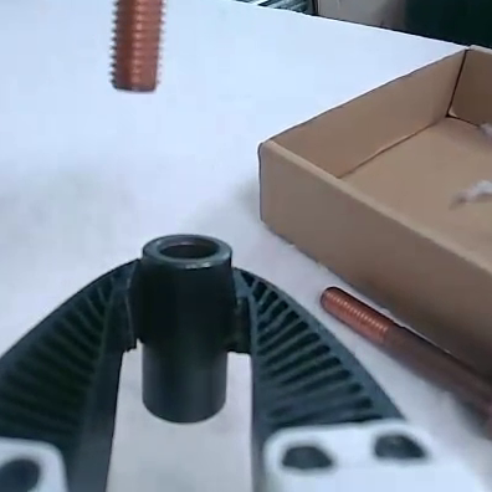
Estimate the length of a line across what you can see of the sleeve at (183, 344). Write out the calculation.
Real size ≈ 4.3 cm
Endpoints: (183, 235), (183, 423)
Size in the image = 423 − 235 = 188 px
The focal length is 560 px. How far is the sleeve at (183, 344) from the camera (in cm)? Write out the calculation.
Distance = focal length × real size / size in the image = 560 × 4.3 / 188 = 12.8 cm
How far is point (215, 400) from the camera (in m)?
0.13
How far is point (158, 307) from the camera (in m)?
0.12
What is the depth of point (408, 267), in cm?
20.6
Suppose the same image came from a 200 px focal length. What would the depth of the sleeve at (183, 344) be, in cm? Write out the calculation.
Distance = focal length × real size / size in the image = 200 × 4.3 / 188 = 4.6 cm
